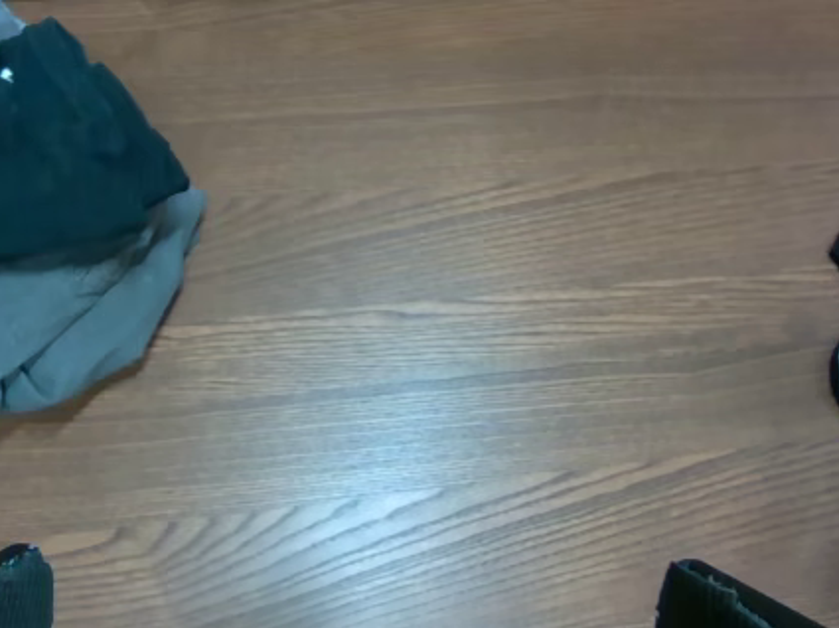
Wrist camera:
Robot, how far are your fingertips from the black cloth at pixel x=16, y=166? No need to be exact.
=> The fingertips are 44cm from the black cloth at pixel x=16, y=166.
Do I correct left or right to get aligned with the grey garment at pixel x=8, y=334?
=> Hmm, left.
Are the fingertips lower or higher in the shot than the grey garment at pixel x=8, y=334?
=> The fingertips are lower in the shot.
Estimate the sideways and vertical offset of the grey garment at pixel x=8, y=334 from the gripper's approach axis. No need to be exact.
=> In the tool frame, pointing the fingers straight at the grey garment at pixel x=8, y=334 calls for a shift of 24cm to the left and 10cm down.
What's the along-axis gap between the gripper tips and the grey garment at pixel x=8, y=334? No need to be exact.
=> The grey garment at pixel x=8, y=334 is 32cm ahead.
